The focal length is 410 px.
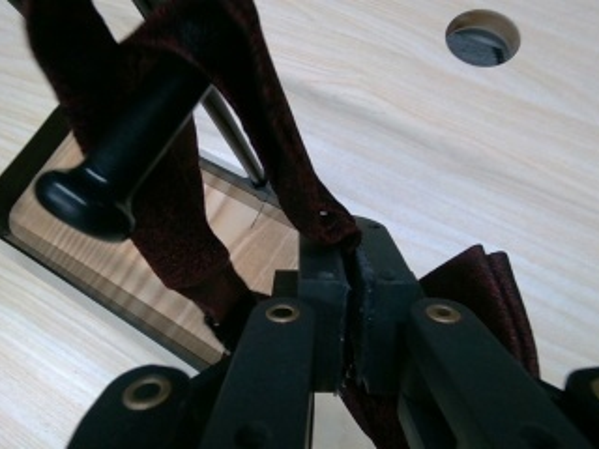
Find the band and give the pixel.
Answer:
[178, 232]

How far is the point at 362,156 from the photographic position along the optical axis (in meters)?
0.26

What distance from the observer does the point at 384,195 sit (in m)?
0.25

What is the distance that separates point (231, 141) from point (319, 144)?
9.6 cm

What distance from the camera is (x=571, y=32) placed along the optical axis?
274 millimetres

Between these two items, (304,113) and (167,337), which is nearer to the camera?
(167,337)

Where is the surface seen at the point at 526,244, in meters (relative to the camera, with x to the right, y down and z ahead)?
(0.131, 0.011, 0.232)

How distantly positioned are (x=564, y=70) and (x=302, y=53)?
0.18 meters

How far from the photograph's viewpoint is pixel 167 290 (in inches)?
9.34

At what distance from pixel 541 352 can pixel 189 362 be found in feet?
0.62

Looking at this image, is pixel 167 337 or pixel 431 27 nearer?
pixel 167 337

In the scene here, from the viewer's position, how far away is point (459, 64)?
0.28m

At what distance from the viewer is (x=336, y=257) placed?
3.52 inches

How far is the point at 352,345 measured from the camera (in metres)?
0.08

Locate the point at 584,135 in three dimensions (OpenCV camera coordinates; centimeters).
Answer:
(17.8, -5.5, 25.0)

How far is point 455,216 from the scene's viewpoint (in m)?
0.24

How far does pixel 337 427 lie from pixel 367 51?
0.24 meters

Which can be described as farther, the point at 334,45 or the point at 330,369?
the point at 334,45
